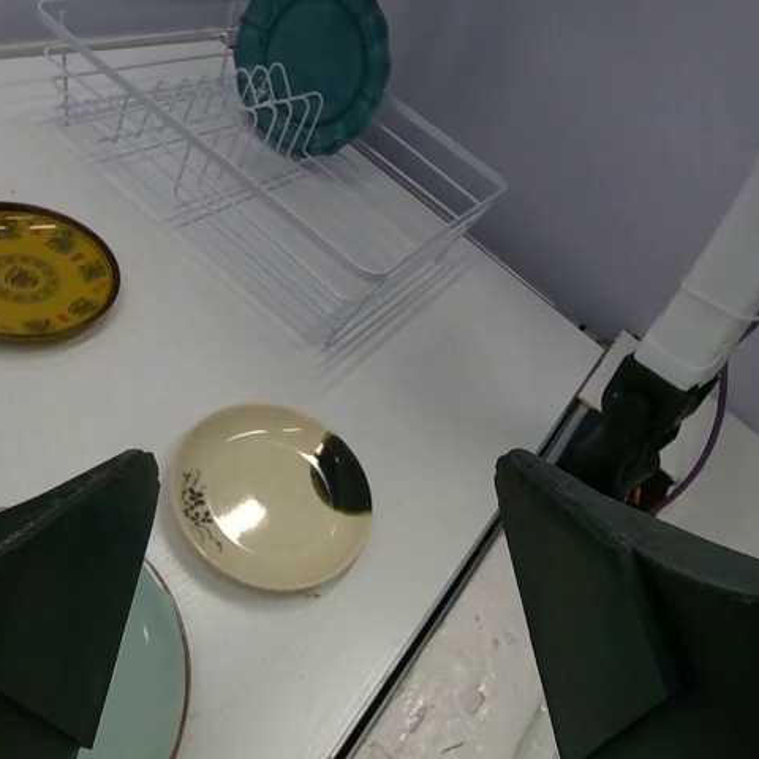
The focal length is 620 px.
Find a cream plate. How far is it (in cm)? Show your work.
Location: (271, 494)
Edges: (178, 451), (364, 543)
Apparent span = √((364 − 178)² + (543 − 451)²) = 208 px
True span ≈ 15.1 cm
Distance from the camera = focal length × true span ÷ apparent span = 620 × 15.1 ÷ 208 = 45.0 cm
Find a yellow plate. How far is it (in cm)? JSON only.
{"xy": [7, 269], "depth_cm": 48.7}
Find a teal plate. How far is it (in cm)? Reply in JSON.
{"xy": [331, 43], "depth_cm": 69.1}
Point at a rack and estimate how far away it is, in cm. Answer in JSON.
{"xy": [362, 241], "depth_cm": 71.6}
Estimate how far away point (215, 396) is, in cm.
49.7
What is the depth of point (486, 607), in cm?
47.5
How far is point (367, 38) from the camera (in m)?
0.658
